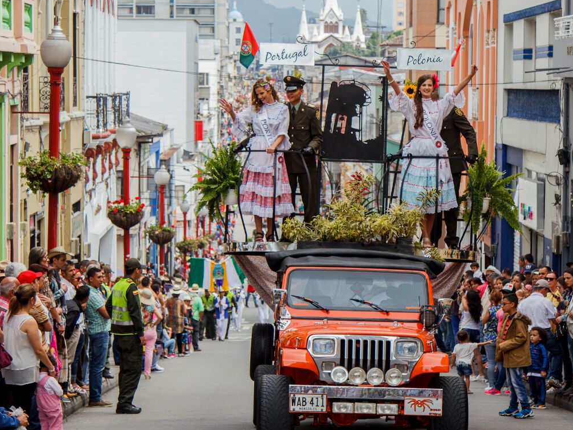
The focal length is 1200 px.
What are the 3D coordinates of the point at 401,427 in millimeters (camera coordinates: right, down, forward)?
(1300, 2405, 13548)

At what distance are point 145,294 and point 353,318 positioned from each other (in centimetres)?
889

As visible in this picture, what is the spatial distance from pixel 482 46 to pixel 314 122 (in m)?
24.6

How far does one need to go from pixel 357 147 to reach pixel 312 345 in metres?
4.12

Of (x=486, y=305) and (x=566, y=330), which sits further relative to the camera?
(x=486, y=305)

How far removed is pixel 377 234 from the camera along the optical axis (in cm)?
1367

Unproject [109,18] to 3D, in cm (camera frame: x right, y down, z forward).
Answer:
(-672, -746, 4551)

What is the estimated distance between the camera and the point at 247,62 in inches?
688

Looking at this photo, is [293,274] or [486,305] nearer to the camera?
[293,274]

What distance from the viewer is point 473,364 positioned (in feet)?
70.6

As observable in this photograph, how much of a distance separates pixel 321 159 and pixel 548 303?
3825mm

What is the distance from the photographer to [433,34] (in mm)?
58674

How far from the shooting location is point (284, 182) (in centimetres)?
1550

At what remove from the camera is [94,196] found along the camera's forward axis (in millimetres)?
40914

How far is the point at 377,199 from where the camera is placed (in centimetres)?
1513

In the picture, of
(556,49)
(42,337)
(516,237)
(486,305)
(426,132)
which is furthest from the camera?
(516,237)

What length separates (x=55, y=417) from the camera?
1166cm

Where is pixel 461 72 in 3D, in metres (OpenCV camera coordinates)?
(6.45, -5.25, 43.99)

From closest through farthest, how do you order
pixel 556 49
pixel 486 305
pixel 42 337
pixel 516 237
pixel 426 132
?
pixel 42 337, pixel 426 132, pixel 486 305, pixel 556 49, pixel 516 237

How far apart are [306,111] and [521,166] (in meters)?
19.2

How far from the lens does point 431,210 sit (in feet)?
48.8

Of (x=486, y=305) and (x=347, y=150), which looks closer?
(x=347, y=150)

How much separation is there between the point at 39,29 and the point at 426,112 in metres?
18.1
